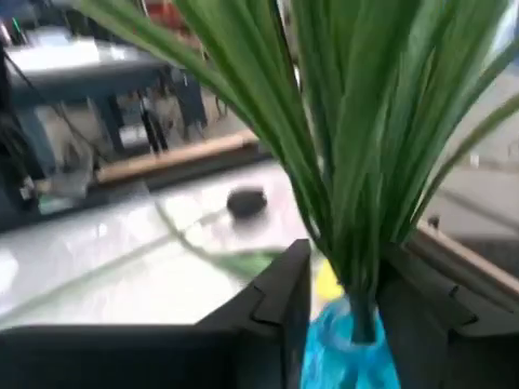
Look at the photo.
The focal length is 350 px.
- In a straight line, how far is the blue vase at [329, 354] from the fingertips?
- 46 mm
